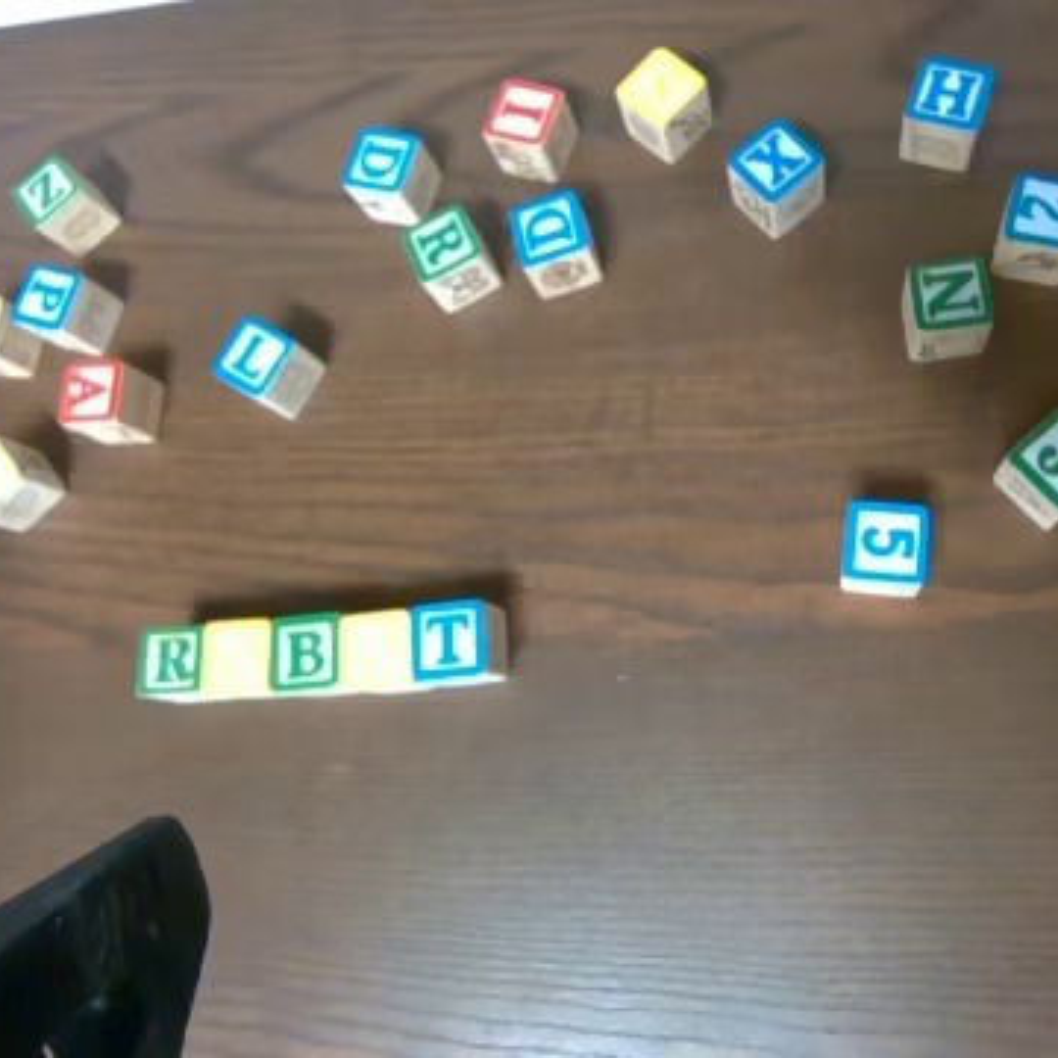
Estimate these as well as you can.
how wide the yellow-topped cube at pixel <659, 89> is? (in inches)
1.5
